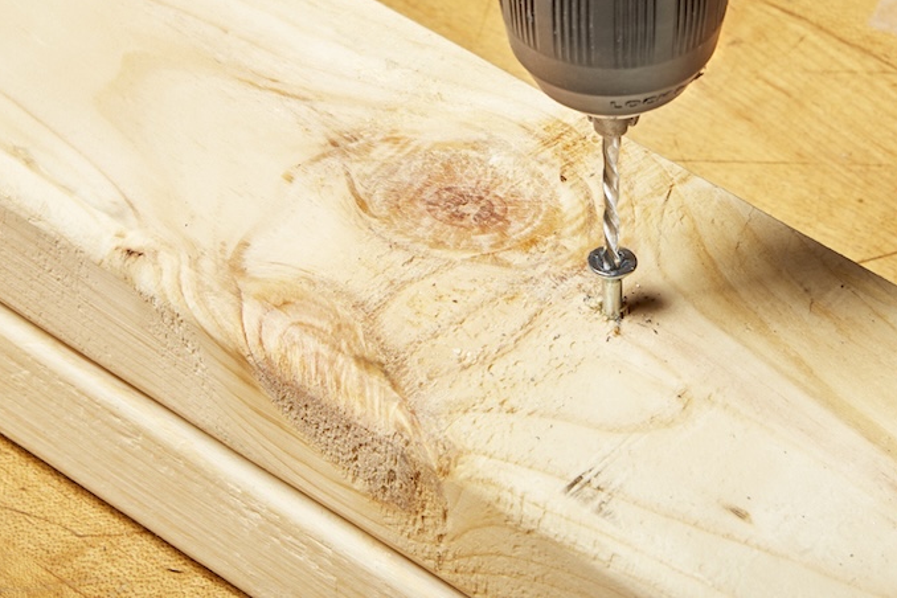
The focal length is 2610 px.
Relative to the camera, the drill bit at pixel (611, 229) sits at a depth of 19.3 inches.
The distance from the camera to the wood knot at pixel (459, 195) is 20.4 inches.
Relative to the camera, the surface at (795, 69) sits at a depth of 23.2 inches.
